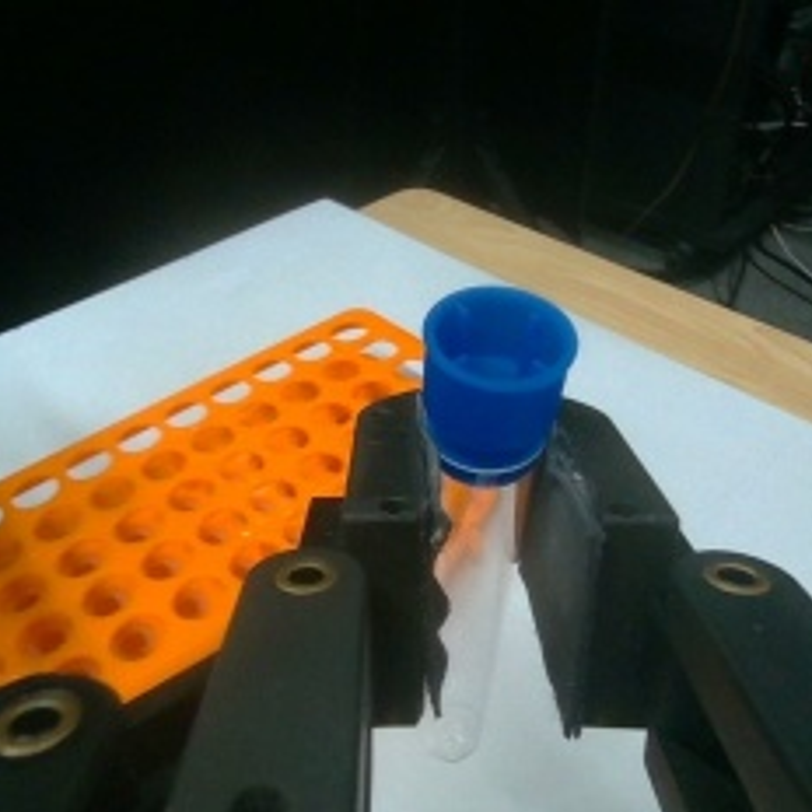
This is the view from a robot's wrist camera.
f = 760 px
Measuring sideways from the orange rack at (96,554), which edge of the frame, left or right, could a ruler reach in the shortest distance?
left
Would the part of the orange rack at (96,554) be in the half of this photo touching the neighbouring image if the neighbour went on the right?
no
